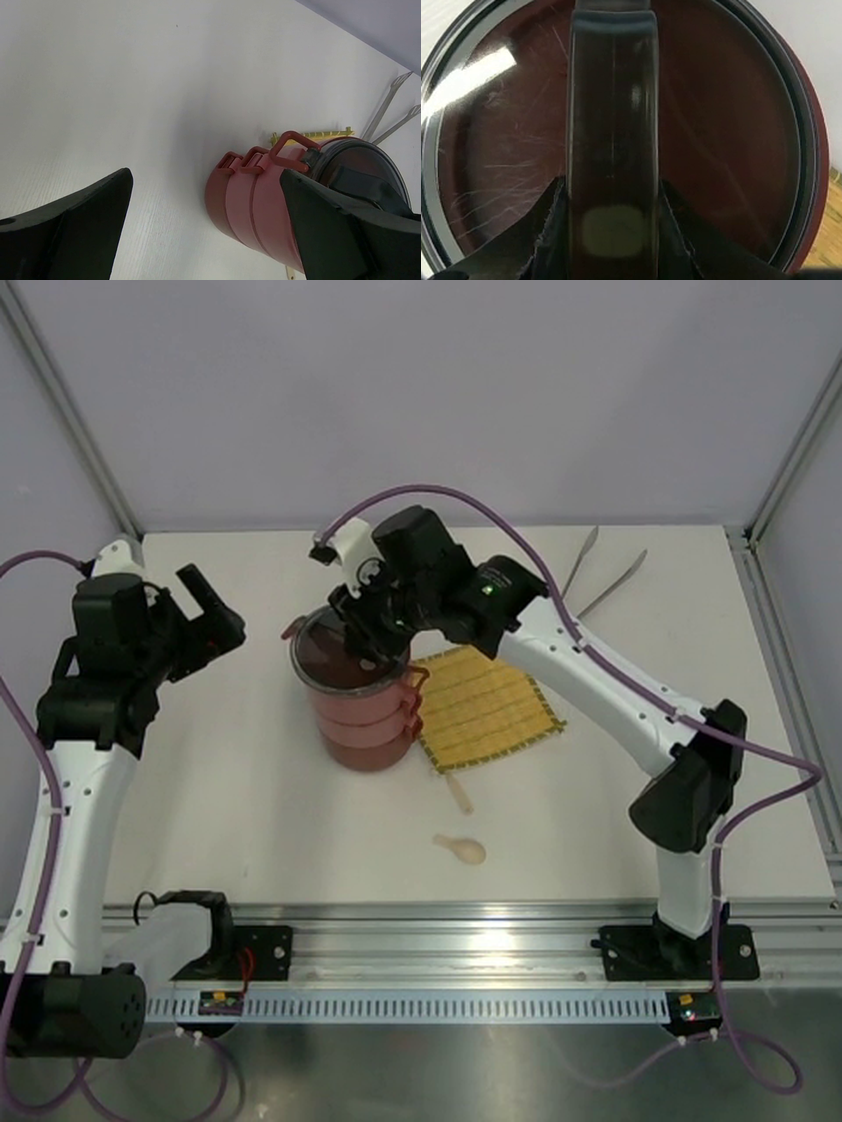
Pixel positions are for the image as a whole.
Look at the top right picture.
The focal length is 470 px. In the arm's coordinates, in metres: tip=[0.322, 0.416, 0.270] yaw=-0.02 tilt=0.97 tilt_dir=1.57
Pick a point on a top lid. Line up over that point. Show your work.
Top lid: pixel (733, 144)
Going straight down, the gripper lands at: (612, 185)
Error right in the image ≈ 0.042 m
Error up in the image ≈ 0.013 m
Image right, in the arm's axes = (cos(yaw), sin(yaw)) = (cos(-0.02), sin(-0.02)) = (1.000, -0.020)
Image up, in the arm's axes = (-sin(yaw), cos(yaw)) = (0.020, 1.000)
Move = error right × image right + error up × image up = 0.042 × (1.000, -0.020) + 0.013 × (0.020, 1.000) = (0.042, 0.012) m
Goal = tip + move = (0.322, 0.416) + (0.042, 0.012) = (0.364, 0.428) m
Length of the move = √(0.042² + 0.012²) = 0.044 m
Lined up before moving (within 0.02 m)? 0.044 ≥ 0.02, so no
